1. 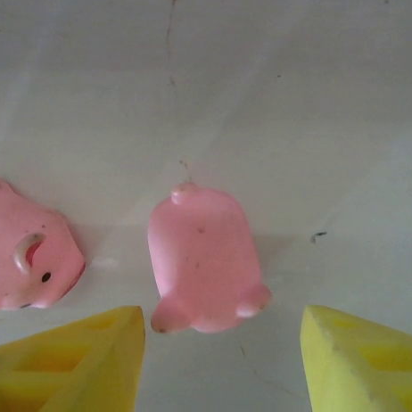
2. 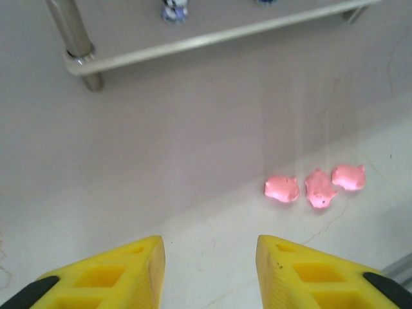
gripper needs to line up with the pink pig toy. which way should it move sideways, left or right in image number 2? right
